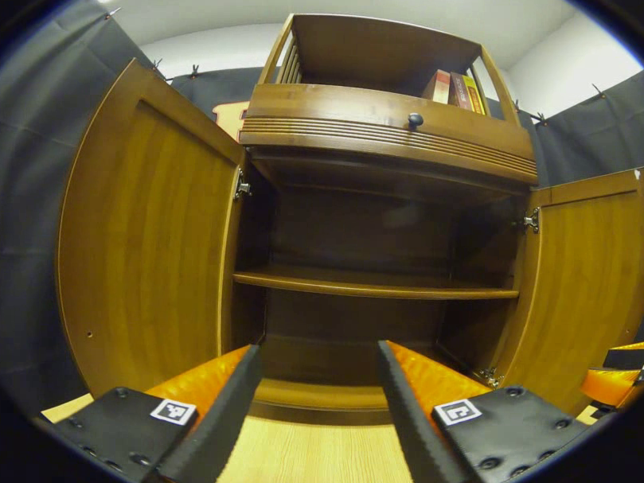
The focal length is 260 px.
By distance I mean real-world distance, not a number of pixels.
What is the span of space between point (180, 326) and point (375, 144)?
42.3 cm

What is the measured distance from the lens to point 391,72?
0.73 metres

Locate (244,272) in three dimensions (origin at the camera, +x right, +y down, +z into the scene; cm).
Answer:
(-14.1, 6.5, 44.7)

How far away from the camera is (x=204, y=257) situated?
0.33m

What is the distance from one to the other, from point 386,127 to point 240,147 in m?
0.25

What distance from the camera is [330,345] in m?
0.80

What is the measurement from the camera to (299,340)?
2.667 feet

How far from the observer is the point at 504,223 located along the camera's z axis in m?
0.49

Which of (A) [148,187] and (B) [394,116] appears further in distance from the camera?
(B) [394,116]

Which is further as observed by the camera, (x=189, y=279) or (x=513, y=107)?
(x=513, y=107)

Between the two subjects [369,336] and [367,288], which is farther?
[369,336]

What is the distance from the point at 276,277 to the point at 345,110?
36.4cm

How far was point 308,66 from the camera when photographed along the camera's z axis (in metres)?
0.77

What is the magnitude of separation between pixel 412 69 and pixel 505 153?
60.9cm

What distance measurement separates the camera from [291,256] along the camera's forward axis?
82.1 cm

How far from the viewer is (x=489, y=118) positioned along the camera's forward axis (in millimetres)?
385

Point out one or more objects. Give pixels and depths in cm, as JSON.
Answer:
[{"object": "open shoe cabinet", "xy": [368, 259], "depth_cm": 81.3}]

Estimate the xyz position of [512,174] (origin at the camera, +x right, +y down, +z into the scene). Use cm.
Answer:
(36.5, -14.1, 37.1)
